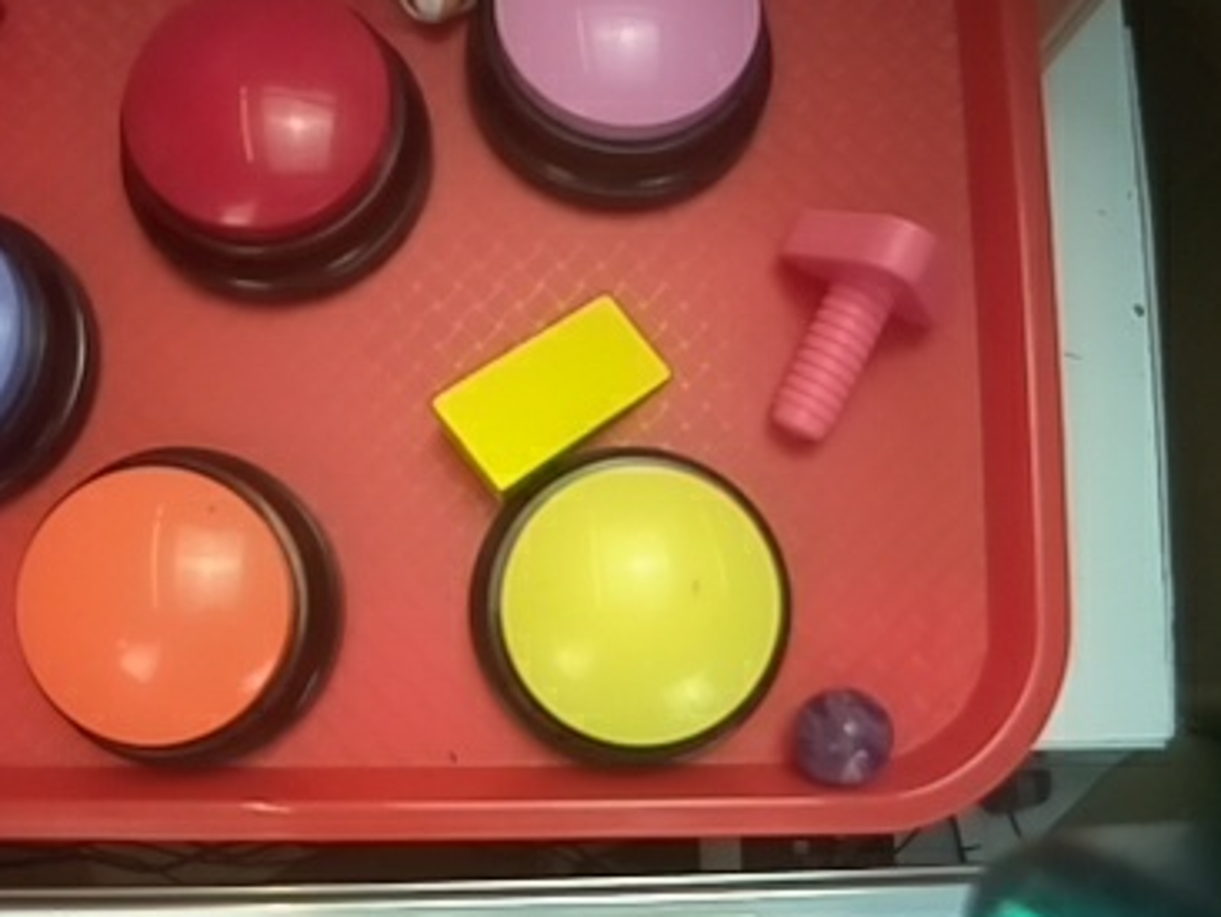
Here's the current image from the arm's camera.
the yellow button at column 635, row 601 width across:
7.7 centimeters
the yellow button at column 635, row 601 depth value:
27.9 centimeters
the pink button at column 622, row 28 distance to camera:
28.9 centimeters
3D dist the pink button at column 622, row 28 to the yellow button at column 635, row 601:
15.4 centimeters
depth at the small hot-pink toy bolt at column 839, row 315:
29.5 centimeters
